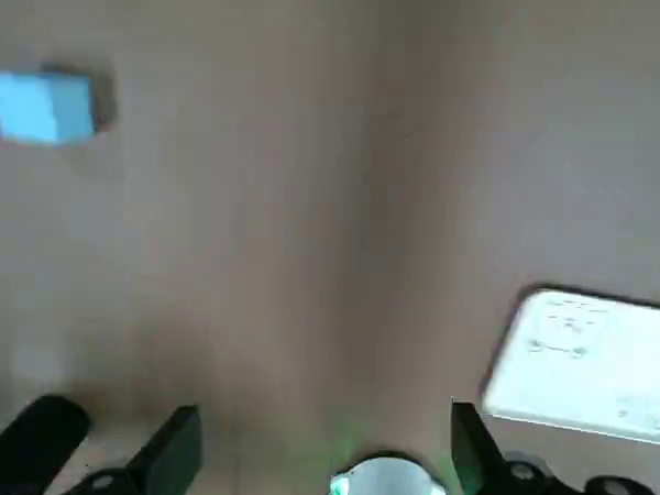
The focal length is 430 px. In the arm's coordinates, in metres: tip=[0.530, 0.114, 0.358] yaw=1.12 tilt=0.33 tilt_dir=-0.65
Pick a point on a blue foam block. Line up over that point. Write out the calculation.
Blue foam block: pixel (47, 107)
Where the gripper would land: (368, 169)
Error right in the picture ≈ -0.305 m
Error up in the picture ≈ 0.075 m
Picture right, in the arm's axes = (cos(yaw), sin(yaw)) = (cos(1.12), sin(1.12)) = (0.436, 0.900)
Picture up, in the arm's axes = (-sin(yaw), cos(yaw)) = (-0.900, 0.436)
Move = error right × picture right + error up × picture up = -0.305 × (0.436, 0.900) + 0.075 × (-0.900, 0.436) = (-0.200, -0.242) m
New position = tip + move = (0.530, 0.114) + (-0.200, -0.242) = (0.330, -0.128) m
Length of the move = √((-0.200)² + (-0.242)²) = 0.314 m
Already lined up (within 0.02 m)? 0.314 ≥ 0.02, so no
